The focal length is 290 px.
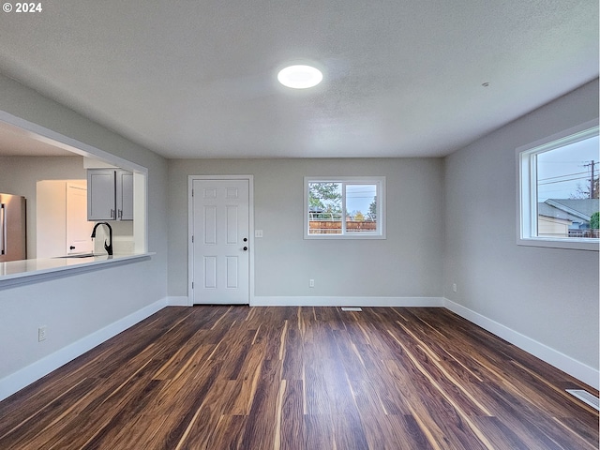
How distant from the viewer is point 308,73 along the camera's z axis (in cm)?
212

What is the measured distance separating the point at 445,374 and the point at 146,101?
3546 mm

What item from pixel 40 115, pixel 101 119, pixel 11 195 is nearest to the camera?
pixel 40 115

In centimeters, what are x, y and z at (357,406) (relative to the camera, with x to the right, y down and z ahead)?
(41, 128, 202)

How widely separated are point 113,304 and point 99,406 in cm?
161

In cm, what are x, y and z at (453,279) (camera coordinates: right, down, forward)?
(235, 84, 441)

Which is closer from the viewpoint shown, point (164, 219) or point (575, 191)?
point (575, 191)

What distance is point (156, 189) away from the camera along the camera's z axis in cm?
435

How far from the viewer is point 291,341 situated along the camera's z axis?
10.5 ft

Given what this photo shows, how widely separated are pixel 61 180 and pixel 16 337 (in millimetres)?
3087

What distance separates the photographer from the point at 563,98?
8.21 feet

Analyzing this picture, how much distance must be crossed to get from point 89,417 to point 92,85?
2420 millimetres

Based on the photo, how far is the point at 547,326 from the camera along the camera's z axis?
106 inches

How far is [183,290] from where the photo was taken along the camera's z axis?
4715 mm

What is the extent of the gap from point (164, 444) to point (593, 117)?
12.4 feet

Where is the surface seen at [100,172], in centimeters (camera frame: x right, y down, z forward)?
(-281, -75, 404)

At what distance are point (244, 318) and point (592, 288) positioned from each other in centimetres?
367

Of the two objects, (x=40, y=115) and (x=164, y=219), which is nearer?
(x=40, y=115)

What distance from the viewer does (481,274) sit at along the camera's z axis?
12.2ft

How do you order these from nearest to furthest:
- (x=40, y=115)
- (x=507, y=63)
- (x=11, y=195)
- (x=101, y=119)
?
(x=507, y=63) → (x=40, y=115) → (x=101, y=119) → (x=11, y=195)

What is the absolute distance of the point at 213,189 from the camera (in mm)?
4727

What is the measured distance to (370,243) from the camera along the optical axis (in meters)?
4.68

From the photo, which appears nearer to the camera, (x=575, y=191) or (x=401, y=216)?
(x=575, y=191)
